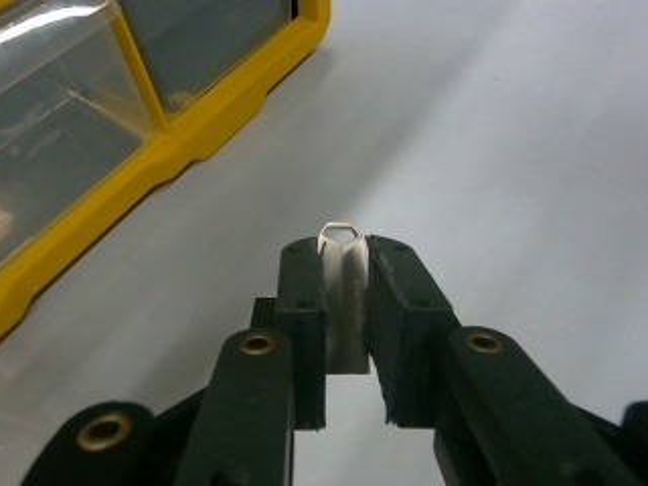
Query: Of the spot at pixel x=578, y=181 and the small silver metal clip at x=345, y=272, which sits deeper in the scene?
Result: The spot at pixel x=578, y=181 is farther.
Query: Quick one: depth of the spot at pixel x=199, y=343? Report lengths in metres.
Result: About 0.185m from the camera.
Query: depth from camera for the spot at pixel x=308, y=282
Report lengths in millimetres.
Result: Somewhere near 84mm.
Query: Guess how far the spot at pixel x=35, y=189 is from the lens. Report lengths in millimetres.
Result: Its depth is about 178mm.
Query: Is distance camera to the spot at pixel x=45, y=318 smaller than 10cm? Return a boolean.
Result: false
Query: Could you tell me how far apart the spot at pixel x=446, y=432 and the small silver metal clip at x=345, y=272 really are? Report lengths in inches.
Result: Around 1.4in.
